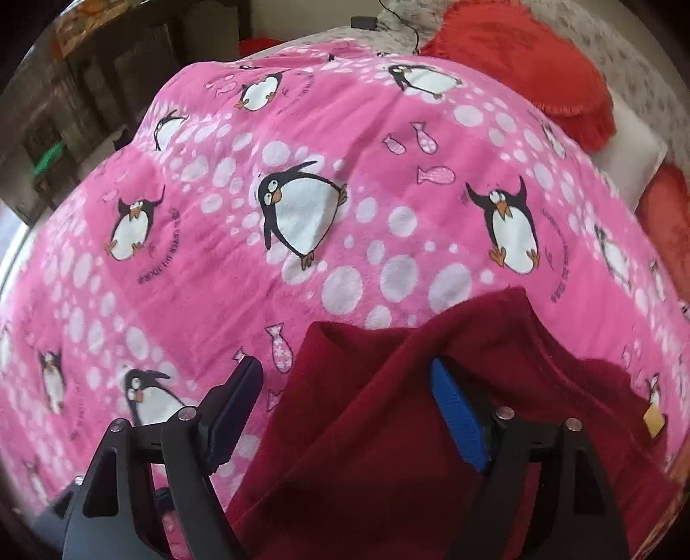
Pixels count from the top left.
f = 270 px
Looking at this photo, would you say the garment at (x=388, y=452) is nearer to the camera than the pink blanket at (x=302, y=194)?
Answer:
Yes
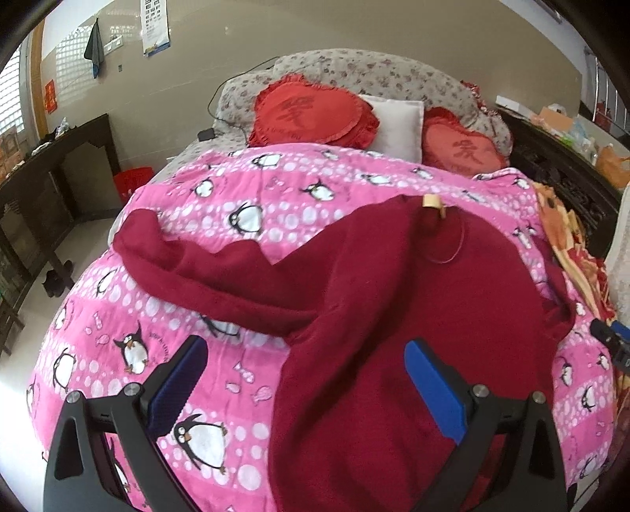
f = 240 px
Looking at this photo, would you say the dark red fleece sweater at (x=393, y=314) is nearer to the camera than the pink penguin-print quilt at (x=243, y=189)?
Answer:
Yes
